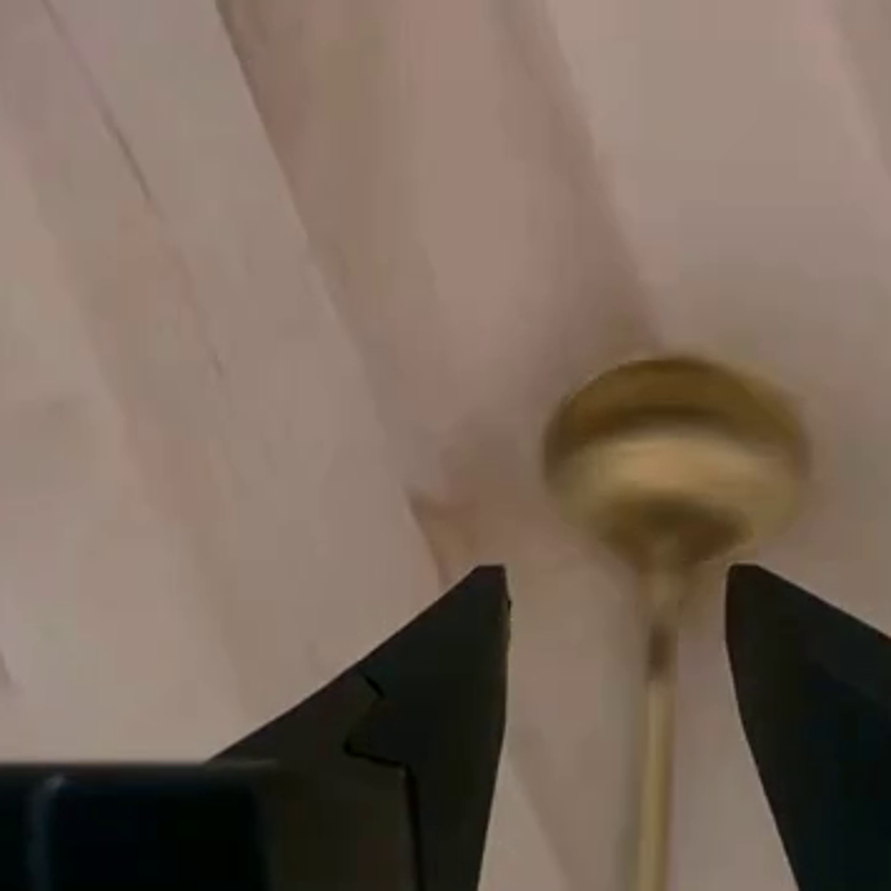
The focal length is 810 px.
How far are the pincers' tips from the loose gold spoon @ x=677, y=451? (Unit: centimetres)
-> 3 centimeters
